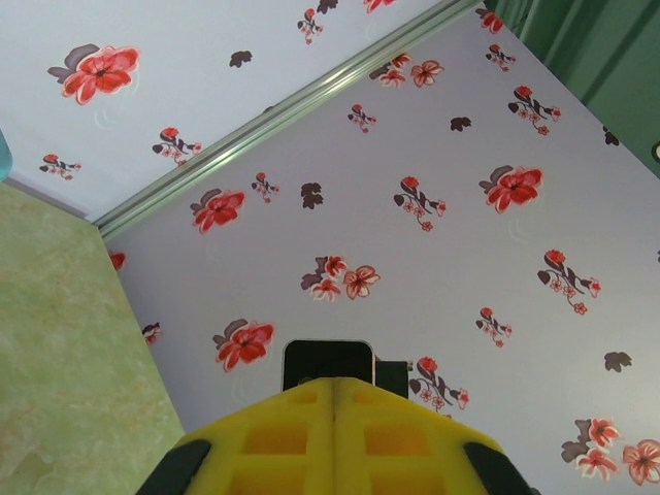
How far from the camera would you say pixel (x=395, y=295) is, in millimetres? 741 millimetres
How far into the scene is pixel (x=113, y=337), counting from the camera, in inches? 24.7 inches
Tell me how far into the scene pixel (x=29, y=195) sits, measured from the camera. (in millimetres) 641 millimetres
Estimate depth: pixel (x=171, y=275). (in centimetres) 80.9 centimetres
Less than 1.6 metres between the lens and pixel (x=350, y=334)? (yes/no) yes
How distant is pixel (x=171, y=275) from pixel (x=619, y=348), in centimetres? 81.4 centimetres
